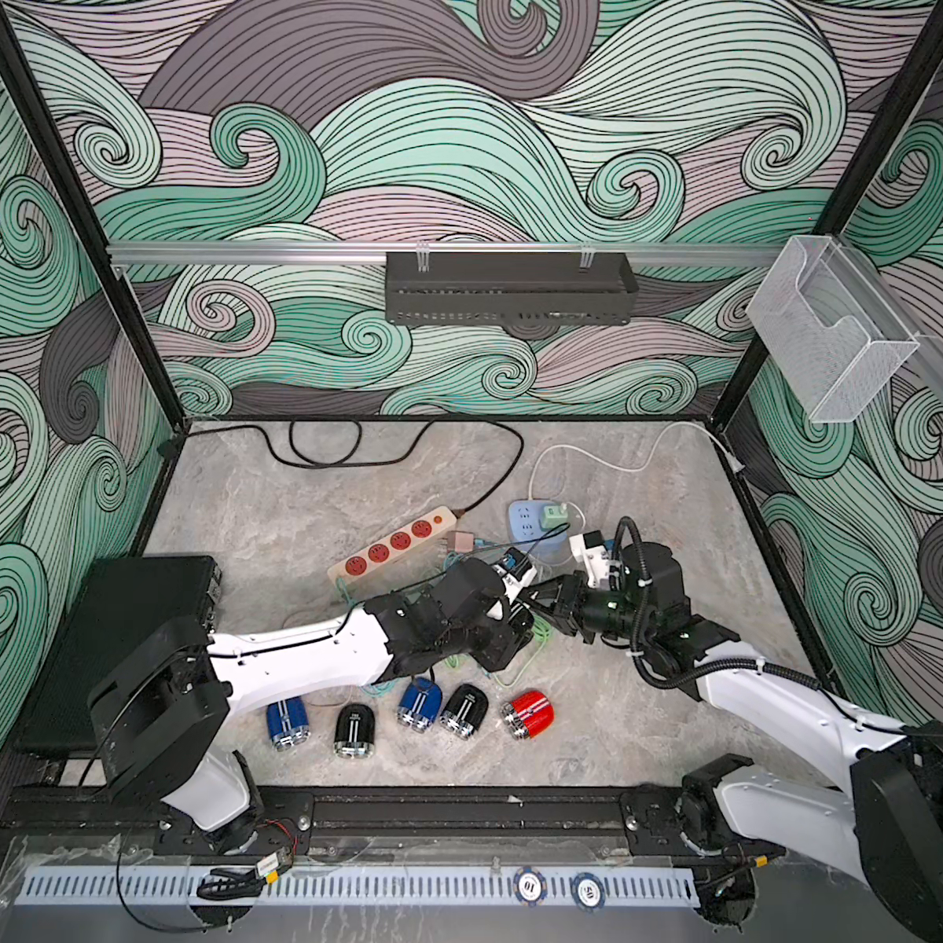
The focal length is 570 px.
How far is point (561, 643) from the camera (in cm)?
91.6
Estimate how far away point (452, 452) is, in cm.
118.3
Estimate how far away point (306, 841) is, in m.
0.734
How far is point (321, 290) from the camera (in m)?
1.047
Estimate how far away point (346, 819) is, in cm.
76.3
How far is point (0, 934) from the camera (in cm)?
67.9
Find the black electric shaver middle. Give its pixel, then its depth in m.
(466, 707), 0.820 m
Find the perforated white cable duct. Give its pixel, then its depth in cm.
(40, 886), 71.1 cm
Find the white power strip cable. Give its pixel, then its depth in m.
(735, 464), 1.190 m
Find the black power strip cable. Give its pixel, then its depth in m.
(314, 440), 1.208 m
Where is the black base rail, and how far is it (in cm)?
(97, 816), 76.0 cm
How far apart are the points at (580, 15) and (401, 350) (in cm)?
59.9
